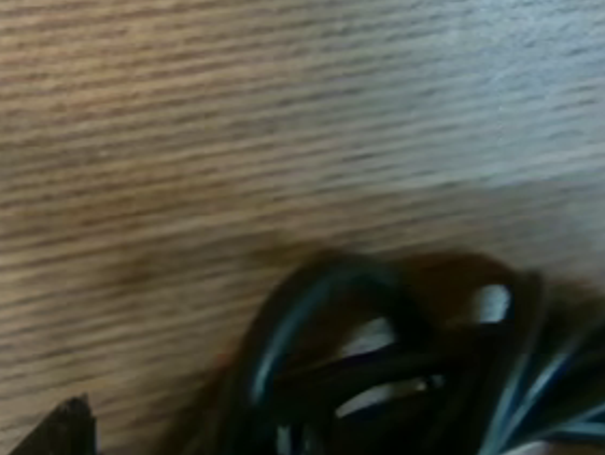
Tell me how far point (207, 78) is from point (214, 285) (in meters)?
0.04

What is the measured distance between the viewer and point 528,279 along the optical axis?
0.462 feet

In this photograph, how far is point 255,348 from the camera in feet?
0.39

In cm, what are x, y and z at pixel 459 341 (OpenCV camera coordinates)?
(2.8, 2.0, 13.2)

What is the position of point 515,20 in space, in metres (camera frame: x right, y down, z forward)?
(0.035, -0.035, 0.120)

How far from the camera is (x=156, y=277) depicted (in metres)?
0.11

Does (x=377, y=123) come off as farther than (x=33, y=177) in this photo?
Yes

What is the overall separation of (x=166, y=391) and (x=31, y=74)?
5.9cm

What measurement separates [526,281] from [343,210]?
0.04 meters

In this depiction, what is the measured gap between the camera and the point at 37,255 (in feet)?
0.33

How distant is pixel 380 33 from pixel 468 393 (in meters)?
0.06

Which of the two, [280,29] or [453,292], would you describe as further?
[453,292]

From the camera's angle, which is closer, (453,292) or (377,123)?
(377,123)

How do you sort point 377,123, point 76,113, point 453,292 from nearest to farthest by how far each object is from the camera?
point 76,113 < point 377,123 < point 453,292

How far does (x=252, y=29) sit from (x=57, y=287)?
49 mm

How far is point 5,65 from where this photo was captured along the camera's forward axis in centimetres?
8.9

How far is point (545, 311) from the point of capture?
0.442ft

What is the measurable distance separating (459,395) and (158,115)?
7.1 cm

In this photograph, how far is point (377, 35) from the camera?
11.1cm

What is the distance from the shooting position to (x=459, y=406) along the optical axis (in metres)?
0.12

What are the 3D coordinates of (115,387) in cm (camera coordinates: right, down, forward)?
(-3.2, 2.7, 11.6)

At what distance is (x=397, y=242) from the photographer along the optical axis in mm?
129

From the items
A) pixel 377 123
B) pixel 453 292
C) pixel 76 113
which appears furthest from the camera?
pixel 453 292
